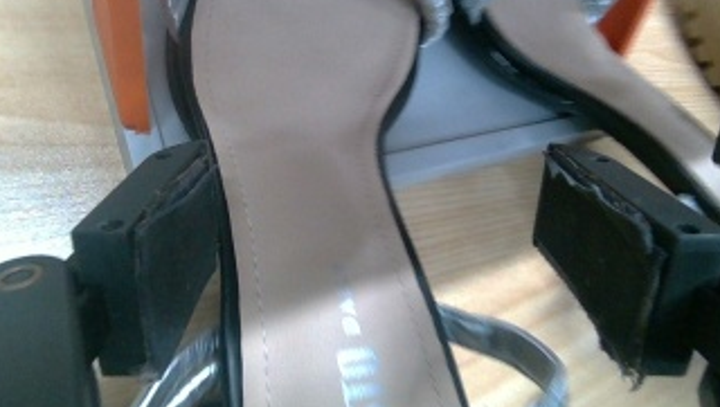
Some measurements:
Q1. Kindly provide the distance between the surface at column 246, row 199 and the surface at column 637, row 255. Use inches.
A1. approximately 2.8 inches

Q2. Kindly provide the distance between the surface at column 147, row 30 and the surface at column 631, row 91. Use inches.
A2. approximately 7.4 inches

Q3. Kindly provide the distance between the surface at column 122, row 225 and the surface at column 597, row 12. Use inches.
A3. approximately 9.4 inches

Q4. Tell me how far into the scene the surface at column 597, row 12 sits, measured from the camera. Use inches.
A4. approximately 9.1 inches

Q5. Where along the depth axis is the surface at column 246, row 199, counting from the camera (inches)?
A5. approximately 4.0 inches

